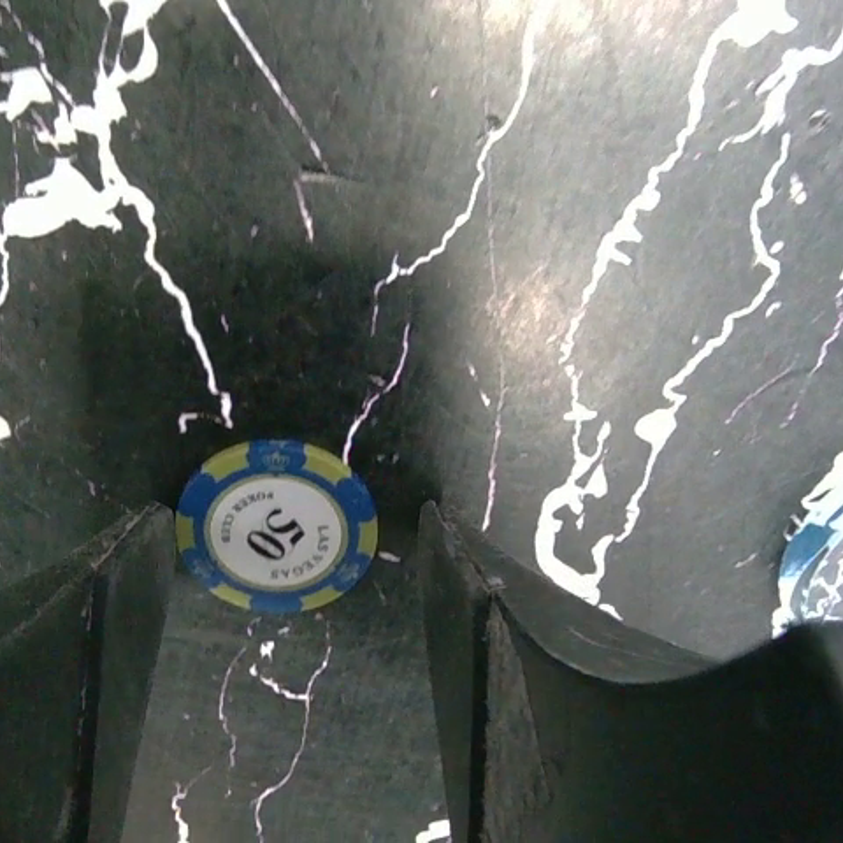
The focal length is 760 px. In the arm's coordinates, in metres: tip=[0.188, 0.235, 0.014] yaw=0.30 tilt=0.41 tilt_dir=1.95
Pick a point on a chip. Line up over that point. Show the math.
Chip: at (276, 517)
Going straight down, the gripper lands at: (291, 519)
Offset right in the image: about -0.002 m
Offset up in the image: about 0.004 m
Image right, in the arm's axes = (cos(yaw), sin(yaw)) = (cos(0.30), sin(0.30)) = (0.955, 0.296)
Image up, in the arm's axes = (-sin(yaw), cos(yaw)) = (-0.296, 0.955)
Move = offset right * image right + offset up * image up = -0.002 * (0.955, 0.296) + 0.004 * (-0.296, 0.955) = (-0.003, 0.003) m
New position = tip + move = (0.188, 0.235) + (-0.003, 0.003) = (0.185, 0.238) m
Distance to move = sqrt((-0.003)^2 + 0.003^2) = 0.004 m
Lined up to begin with (within 0.02 m)? 0.004 < 0.02, so yes
